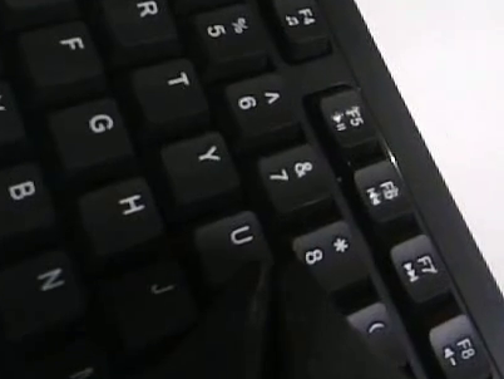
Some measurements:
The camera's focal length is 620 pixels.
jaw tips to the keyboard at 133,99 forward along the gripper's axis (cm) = 3.2
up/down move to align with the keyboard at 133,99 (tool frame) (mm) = up: 40
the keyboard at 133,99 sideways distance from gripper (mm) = left: 30
